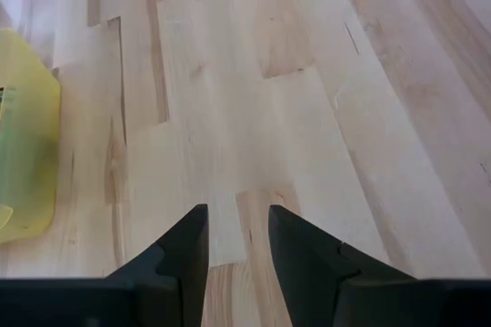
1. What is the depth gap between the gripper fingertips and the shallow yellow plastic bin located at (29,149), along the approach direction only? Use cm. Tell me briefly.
Still 13.9 cm.
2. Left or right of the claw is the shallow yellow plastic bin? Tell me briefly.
Confirmed: left.
